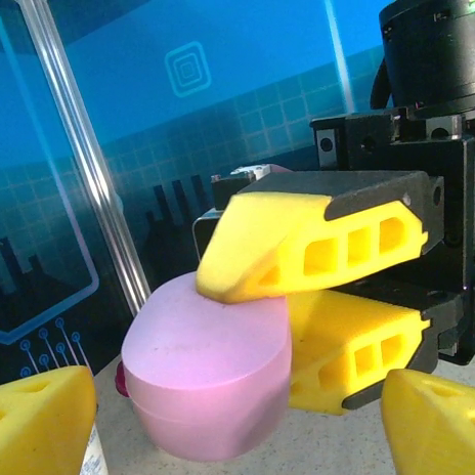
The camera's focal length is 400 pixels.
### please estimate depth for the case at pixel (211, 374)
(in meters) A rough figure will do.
0.08 m

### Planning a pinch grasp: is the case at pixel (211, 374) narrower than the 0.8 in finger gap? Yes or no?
No

